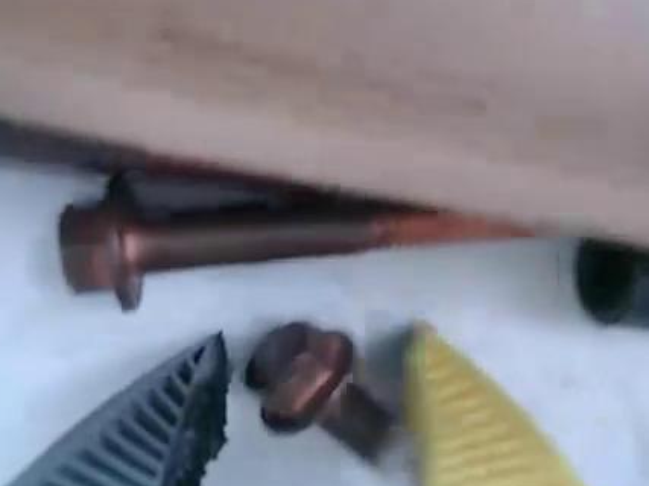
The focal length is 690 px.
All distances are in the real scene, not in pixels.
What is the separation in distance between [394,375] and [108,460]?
0.177 ft

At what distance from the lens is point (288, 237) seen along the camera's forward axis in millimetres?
108

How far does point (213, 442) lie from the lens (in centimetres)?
11.2

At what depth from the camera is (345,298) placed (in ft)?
0.391

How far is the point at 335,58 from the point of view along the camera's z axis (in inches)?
4.04

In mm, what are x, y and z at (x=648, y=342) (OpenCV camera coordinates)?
(55, 17, 125)

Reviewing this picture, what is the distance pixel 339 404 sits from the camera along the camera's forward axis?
0.391 ft

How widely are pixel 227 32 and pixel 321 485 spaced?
0.284 feet

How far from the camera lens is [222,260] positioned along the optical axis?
0.108 meters

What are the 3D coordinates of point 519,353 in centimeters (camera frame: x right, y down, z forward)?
(3.4, 1.9, 12.5)

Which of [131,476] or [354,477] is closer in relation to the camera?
[131,476]

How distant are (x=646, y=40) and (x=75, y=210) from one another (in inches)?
3.45

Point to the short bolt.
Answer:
[306, 381]

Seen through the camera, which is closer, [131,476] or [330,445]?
[131,476]

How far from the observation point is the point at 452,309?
0.121 meters

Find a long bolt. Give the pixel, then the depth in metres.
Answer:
(254, 239), 0.107 metres

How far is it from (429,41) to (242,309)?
53mm

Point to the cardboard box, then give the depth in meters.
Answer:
[239, 9], 0.099 meters

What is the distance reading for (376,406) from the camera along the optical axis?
4.84 inches
